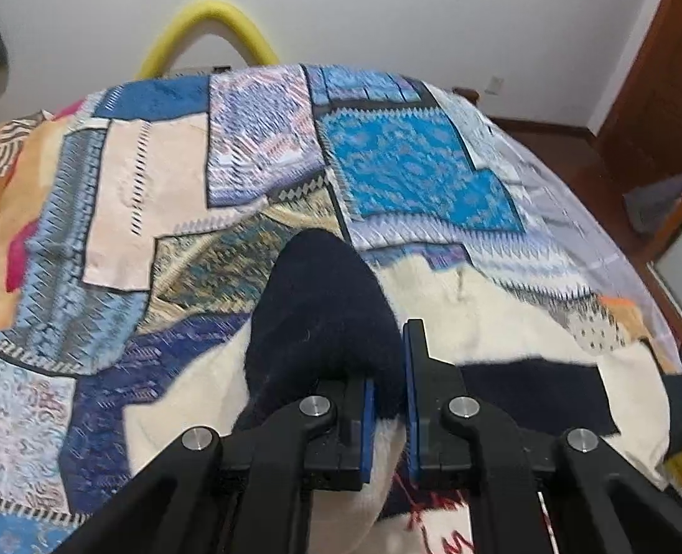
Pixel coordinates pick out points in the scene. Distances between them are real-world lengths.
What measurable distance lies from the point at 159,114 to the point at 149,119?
0.76 inches

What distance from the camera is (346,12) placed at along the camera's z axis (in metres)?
1.15

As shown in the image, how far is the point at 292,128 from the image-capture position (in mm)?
545

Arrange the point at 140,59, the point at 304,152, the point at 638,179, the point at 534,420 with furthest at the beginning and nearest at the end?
the point at 638,179
the point at 140,59
the point at 304,152
the point at 534,420

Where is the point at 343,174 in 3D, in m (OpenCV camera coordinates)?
(0.001, -0.128, 0.467)

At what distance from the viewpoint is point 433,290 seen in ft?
0.99

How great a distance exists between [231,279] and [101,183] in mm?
273

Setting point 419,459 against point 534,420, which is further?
point 534,420

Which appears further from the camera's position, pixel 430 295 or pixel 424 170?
pixel 424 170

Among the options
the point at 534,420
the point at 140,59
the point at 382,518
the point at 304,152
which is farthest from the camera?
the point at 140,59

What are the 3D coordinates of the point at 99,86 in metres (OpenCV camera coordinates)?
(-0.927, -0.659, 1.085)

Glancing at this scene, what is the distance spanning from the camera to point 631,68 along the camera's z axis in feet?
4.69

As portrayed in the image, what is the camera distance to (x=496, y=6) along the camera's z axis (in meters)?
1.21

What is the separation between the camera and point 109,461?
229 mm

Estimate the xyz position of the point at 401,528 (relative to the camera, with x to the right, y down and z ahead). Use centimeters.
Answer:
(3.1, 15.8, 19.9)

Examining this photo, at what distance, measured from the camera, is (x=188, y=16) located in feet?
3.27

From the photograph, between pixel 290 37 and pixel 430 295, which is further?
pixel 290 37

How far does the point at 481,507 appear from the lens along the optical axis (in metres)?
0.05

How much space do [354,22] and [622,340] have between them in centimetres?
133.7

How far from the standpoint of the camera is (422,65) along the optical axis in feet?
4.60

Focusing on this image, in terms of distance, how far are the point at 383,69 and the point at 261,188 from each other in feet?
3.85

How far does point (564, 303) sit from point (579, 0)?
175.1cm

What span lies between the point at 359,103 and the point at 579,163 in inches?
67.95
